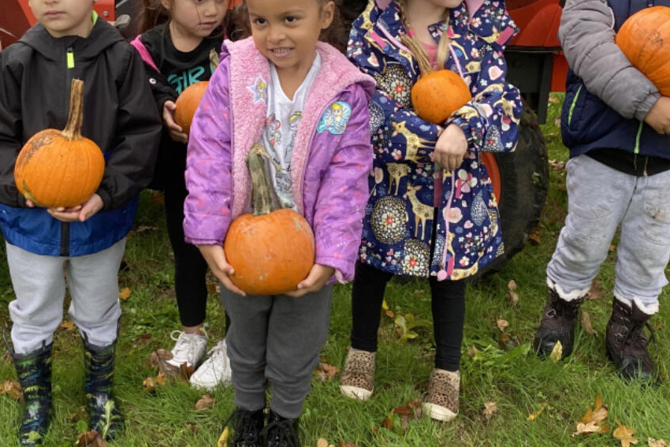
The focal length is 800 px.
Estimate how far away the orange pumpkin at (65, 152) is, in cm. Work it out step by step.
Opposite edges: (73, 79), (73, 207)
True size ~ 36.0 cm
Size in pixels = 207 - 79 = 128 px
Depth = focal length * true size / size in pixels = 800 * 36.0 / 128 = 225.0 cm
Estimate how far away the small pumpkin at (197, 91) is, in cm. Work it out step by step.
Opposite edges: (214, 49), (180, 130)
True size ~ 28.4 cm
Size in pixels = sqrt((214 - 180)**2 + (130 - 49)**2) = 88 px
Depth = focal length * true size / size in pixels = 800 * 28.4 / 88 = 258.2 cm
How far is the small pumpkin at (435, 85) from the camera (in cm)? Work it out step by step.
Opposite edges: (441, 34), (450, 116)
True size ~ 25.1 cm
Size in pixels = sqrt((450 - 441)**2 + (116 - 34)**2) = 82 px
Depth = focal length * true size / size in pixels = 800 * 25.1 / 82 = 244.9 cm
